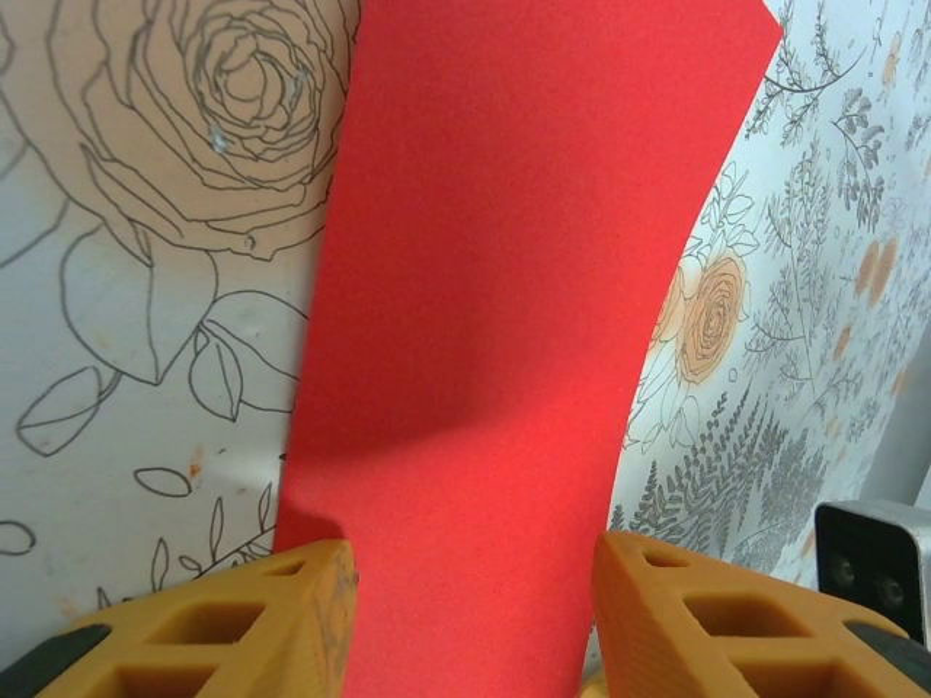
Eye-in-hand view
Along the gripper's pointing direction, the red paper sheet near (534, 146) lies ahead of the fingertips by 2.7 centimeters.
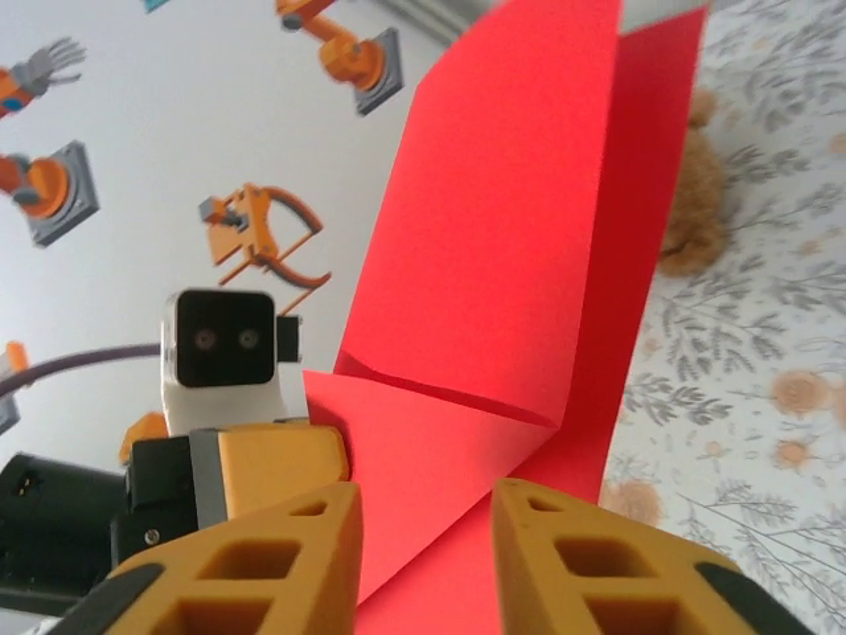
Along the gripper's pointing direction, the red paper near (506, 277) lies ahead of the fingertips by 4.7 centimeters.
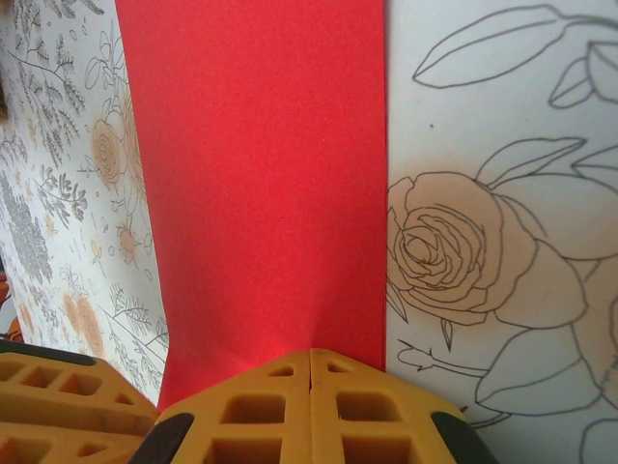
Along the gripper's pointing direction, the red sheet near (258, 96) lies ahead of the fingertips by 2.1 centimeters.
